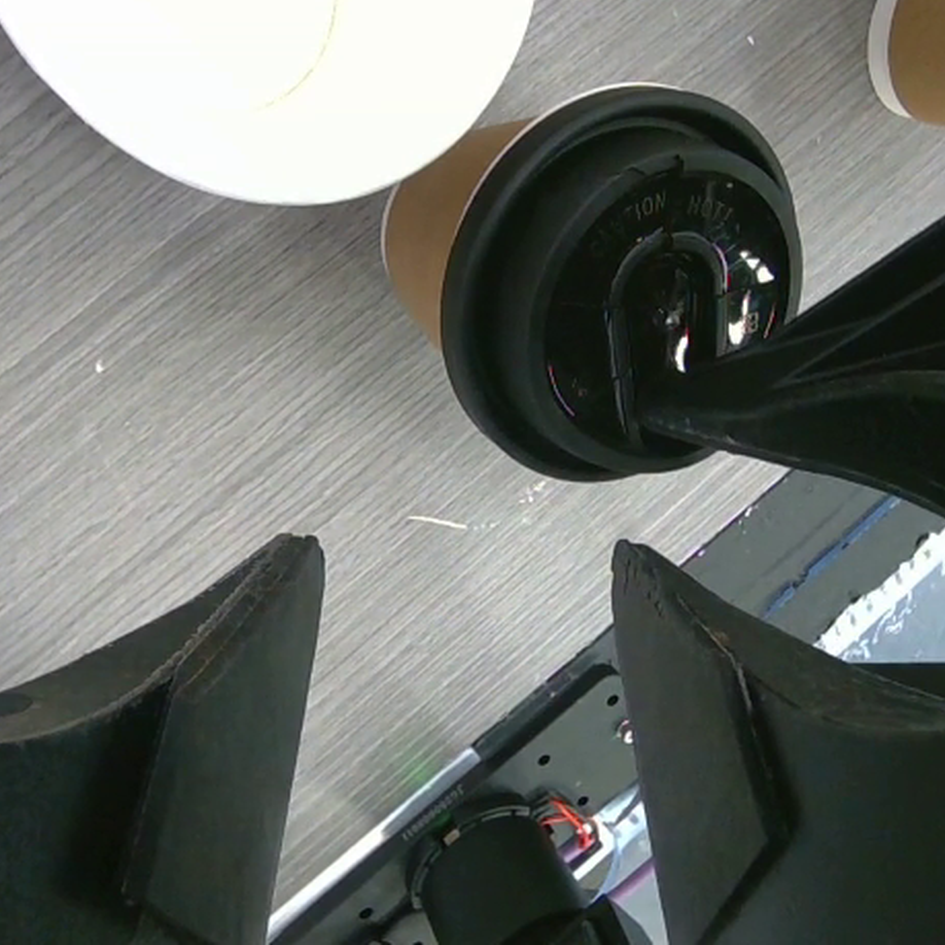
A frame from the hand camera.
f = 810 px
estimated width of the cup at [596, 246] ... 80 mm
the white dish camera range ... 203 mm
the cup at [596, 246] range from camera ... 157 mm
